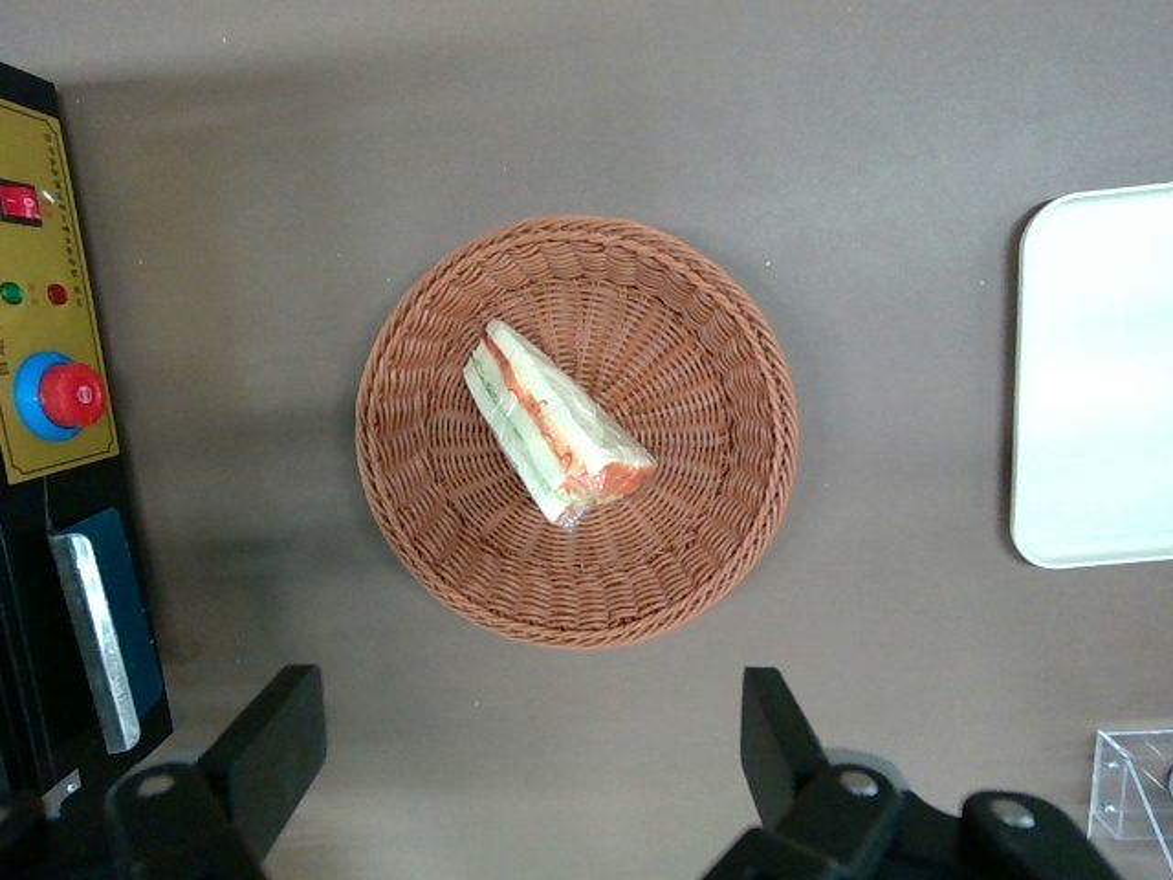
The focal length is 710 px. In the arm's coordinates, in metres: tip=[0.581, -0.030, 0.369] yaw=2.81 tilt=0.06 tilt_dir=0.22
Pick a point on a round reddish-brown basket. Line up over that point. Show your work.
Round reddish-brown basket: at (673, 349)
Going straight down, the gripper lands at: (590, 458)
Offset right in the picture ~ 0.054 m
Offset up in the picture ~ 0.053 m
Picture right, in the arm's axes = (cos(yaw), sin(yaw)) = (cos(2.81), sin(2.81)) = (-0.946, 0.326)
Picture up, in the arm's axes = (-sin(yaw), cos(yaw)) = (-0.326, -0.946)
Move = offset right * picture right + offset up * picture up = 0.054 * (-0.946, 0.326) + 0.053 * (-0.326, -0.946) = (-0.068, -0.033) m
Goal = tip + move = (0.581, -0.030) + (-0.068, -0.033) = (0.513, -0.063) m
Distance to move = sqrt((-0.068)**2 + (-0.033)**2) = 0.076 m
Already lined up (within 0.02 m)? 0.076 >= 0.02, so no
